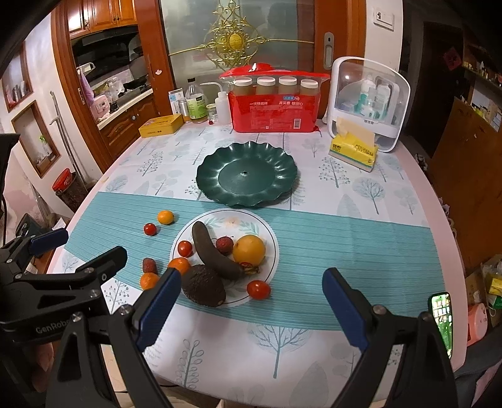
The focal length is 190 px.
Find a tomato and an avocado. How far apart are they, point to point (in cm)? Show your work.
Tomato: pixel (258, 289), depth ≈ 26.9 cm
Avocado: pixel (203, 285), depth ≈ 24.9 cm
Offset across the image ≈ 7.8 cm
Depth offset = 26.9 − 24.9 = 2.0 cm
Straight-line distance = √(offset across the image² + depth offset²) = √(7.8² + 2.0²) = 8.1 cm
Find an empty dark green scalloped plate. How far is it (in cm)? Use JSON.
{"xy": [246, 174], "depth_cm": 46.1}
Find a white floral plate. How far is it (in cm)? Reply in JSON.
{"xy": [270, 238], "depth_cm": 35.3}
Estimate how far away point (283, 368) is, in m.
0.211
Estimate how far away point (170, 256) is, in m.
0.339
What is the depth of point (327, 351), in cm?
22.0
